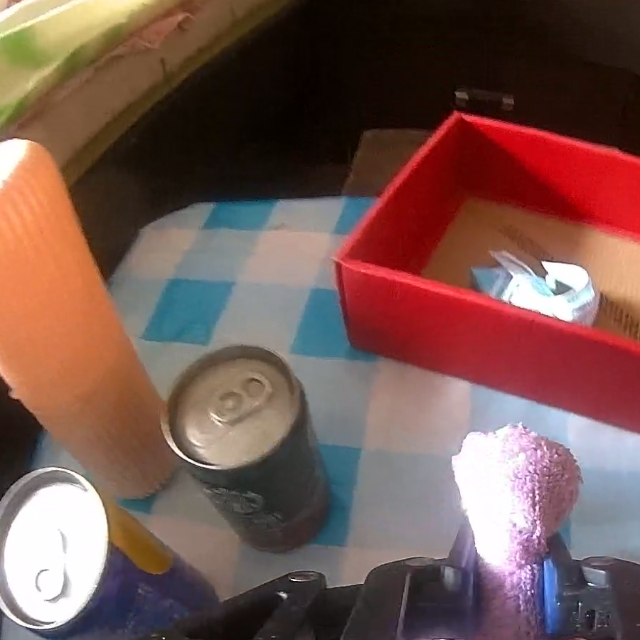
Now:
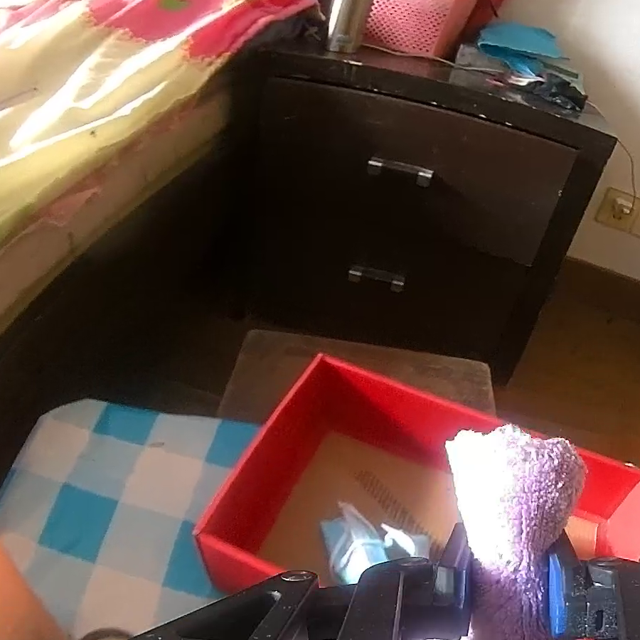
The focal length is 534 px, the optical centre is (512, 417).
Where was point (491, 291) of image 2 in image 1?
[605, 102]
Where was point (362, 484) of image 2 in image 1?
[511, 239]
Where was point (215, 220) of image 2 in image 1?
[307, 62]
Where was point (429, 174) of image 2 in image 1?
out of view
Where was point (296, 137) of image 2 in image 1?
out of view
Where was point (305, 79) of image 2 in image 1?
out of view
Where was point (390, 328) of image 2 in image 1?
hidden
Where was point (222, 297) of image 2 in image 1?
[321, 140]
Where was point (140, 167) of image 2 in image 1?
[227, 4]
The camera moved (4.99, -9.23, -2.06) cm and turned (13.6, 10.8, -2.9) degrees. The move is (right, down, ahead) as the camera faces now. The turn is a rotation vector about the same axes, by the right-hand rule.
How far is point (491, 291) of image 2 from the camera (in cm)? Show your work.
Match in image 1: (605, 102)
Lens distortion: too large to triangulate
Depth ≈ 82.3 cm
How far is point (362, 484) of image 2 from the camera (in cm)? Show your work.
Match in image 1: (511, 239)
Lens distortion: too large to triangulate
Depth ≈ 41.0 cm
